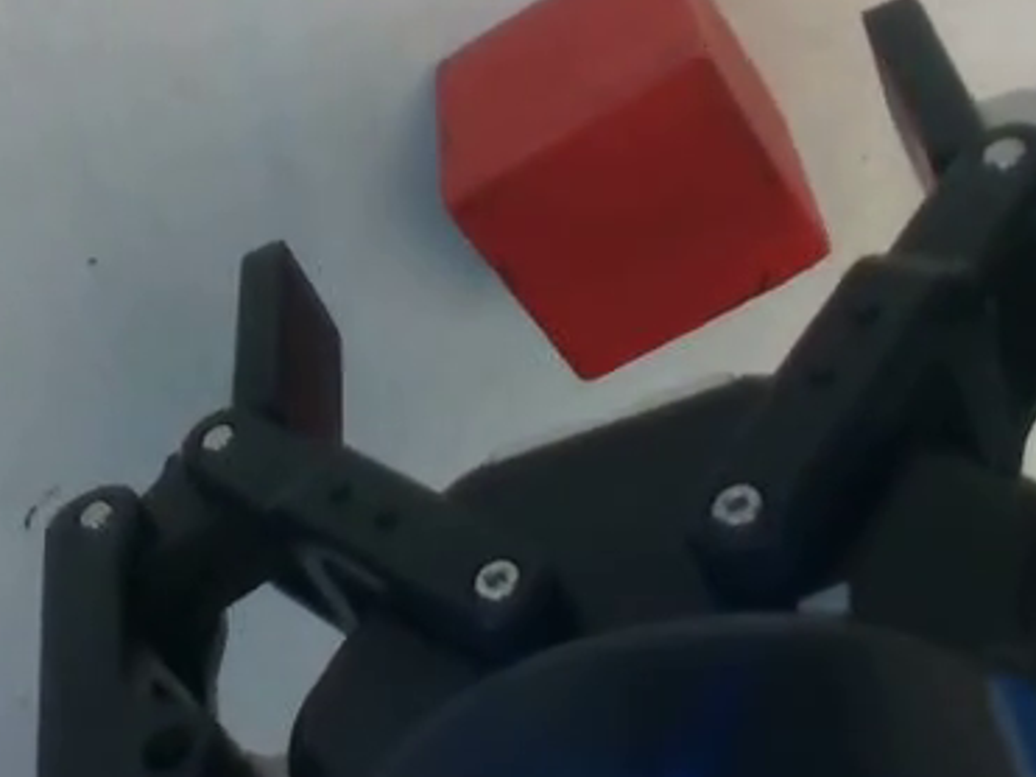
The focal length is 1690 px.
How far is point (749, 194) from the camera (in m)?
0.278
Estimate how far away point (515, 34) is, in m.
0.309
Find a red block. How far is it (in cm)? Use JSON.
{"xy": [621, 169], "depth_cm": 27.6}
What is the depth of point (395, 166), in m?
0.337
